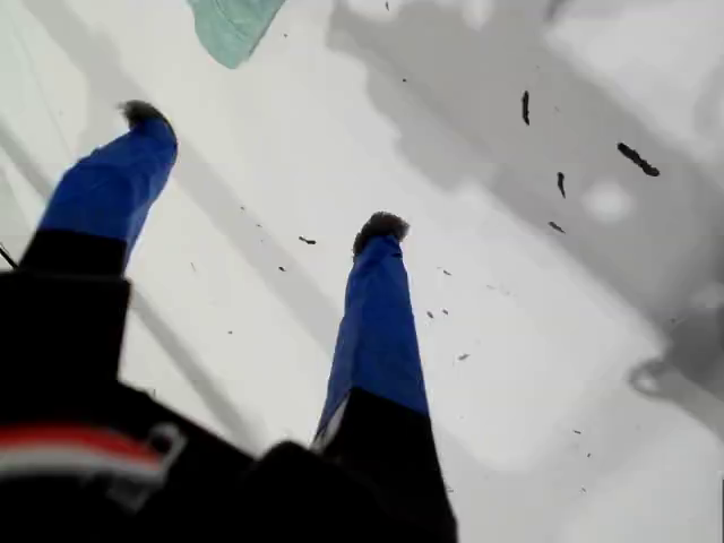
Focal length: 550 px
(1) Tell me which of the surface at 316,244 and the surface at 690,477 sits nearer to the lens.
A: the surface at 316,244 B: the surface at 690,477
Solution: B
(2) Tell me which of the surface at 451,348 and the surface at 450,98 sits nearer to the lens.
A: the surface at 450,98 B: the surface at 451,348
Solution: A
